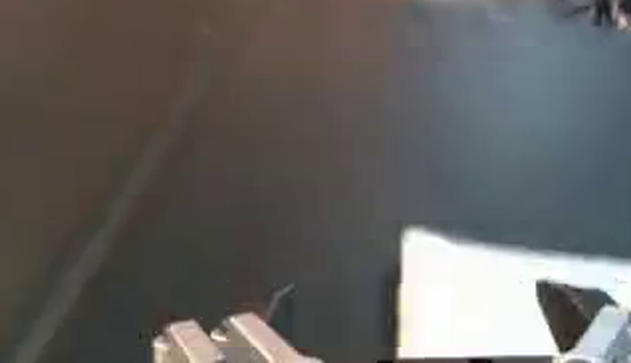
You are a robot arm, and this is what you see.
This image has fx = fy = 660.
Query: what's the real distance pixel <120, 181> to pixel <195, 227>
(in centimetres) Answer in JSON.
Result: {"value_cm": 5.3}
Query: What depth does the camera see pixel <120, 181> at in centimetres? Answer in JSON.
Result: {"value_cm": 34.2}
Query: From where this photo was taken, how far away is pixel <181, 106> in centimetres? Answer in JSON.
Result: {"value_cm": 40.4}
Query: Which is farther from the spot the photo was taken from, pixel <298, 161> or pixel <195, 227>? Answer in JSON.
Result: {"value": "pixel <298, 161>"}
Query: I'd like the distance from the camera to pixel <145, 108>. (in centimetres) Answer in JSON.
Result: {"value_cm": 39.9}
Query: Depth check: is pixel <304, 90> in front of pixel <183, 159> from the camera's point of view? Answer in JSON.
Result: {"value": false}
